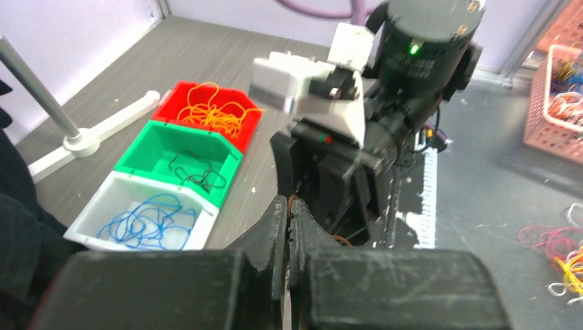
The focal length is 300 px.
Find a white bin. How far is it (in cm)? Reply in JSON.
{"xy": [126, 189], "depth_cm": 49.5}
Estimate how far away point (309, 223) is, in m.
0.105
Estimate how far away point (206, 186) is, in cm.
55.3
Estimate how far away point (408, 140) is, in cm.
24.1
